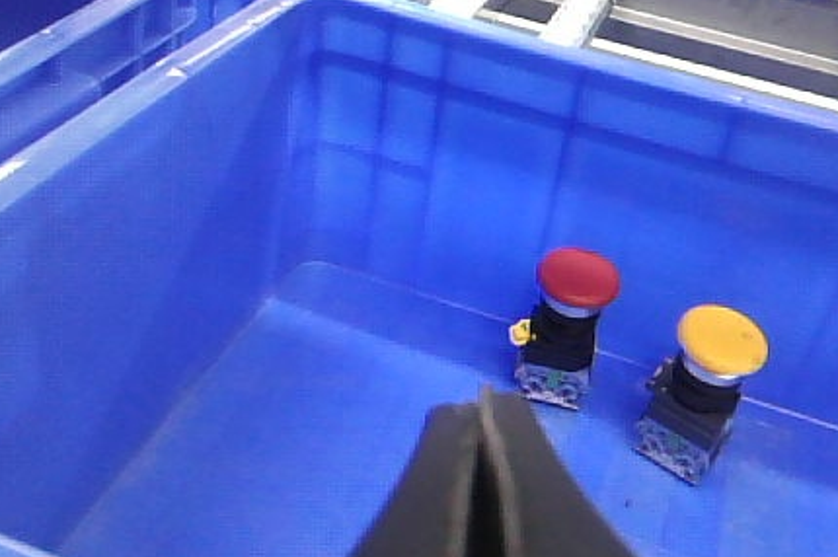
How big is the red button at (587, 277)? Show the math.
Real size ≈ 3.6 cm
Edges: (538, 277), (618, 277)
Size in the image = 618 - 538 = 80 px
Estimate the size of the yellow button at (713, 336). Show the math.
Real size ≈ 3.7 cm
Edges: (680, 320), (764, 362)
Size in the image = √((764 - 680)² + (362 - 320)²) = 94 px
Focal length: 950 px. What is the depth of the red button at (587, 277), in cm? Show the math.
Depth = focal length × real size / size in the image = 950 × 3.6 / 80 = 42.8 cm
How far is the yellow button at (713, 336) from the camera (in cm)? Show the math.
Depth = focal length × real size / size in the image = 950 × 3.7 / 94 = 37.4 cm
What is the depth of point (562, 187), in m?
0.449
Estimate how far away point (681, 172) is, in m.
0.426
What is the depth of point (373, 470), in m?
0.411
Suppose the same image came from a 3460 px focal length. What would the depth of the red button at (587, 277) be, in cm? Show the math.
Depth = focal length × real size / size in the image = 3460 × 3.6 / 80 = 155.7 cm
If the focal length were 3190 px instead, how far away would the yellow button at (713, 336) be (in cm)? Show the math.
Depth = focal length × real size / size in the image = 3190 × 3.7 / 94 = 125.6 cm
